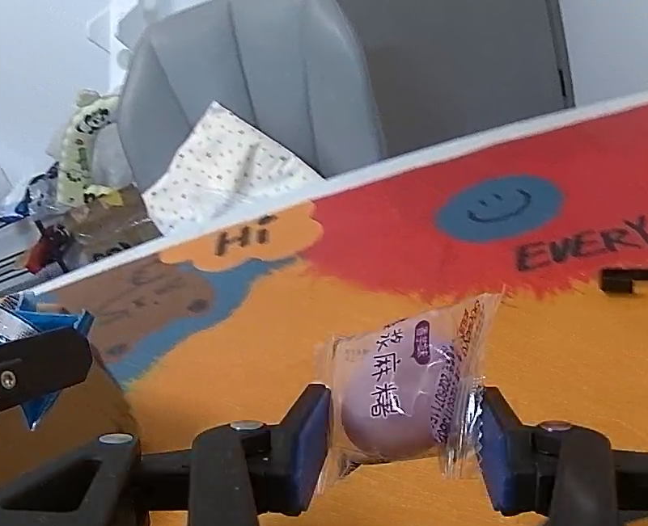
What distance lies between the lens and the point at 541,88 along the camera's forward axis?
1954 millimetres

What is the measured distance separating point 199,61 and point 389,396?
3.438 feet

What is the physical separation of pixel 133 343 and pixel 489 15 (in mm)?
1768

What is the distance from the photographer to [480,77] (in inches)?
76.50

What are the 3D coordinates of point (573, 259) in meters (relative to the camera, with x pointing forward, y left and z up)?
(0.360, -0.156, 0.002)

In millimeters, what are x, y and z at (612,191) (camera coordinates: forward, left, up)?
(405, -209, 52)

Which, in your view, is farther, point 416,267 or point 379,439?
point 416,267

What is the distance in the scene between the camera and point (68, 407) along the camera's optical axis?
29.8 centimetres

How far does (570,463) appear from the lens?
82 millimetres

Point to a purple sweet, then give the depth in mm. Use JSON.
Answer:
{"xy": [398, 410], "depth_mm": 133}

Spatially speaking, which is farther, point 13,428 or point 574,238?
point 574,238

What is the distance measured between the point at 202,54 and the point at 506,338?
0.919 meters

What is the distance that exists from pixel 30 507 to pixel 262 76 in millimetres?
1060

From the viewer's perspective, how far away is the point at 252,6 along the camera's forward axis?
3.415ft

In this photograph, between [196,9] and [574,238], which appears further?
[196,9]

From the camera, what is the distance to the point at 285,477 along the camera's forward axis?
0.097 metres

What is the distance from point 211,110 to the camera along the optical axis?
106.7 cm

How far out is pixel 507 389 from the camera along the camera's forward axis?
0.965 ft
